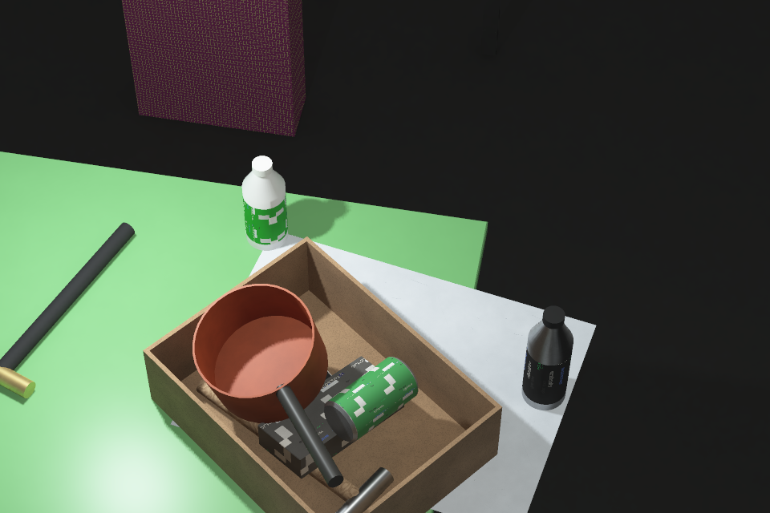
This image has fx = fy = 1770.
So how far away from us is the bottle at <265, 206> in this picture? ~2.62 meters
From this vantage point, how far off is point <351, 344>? ~2.59 meters
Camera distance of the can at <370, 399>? ~2.38 meters
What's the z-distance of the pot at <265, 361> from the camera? ~2.47 meters
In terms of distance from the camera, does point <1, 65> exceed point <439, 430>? yes
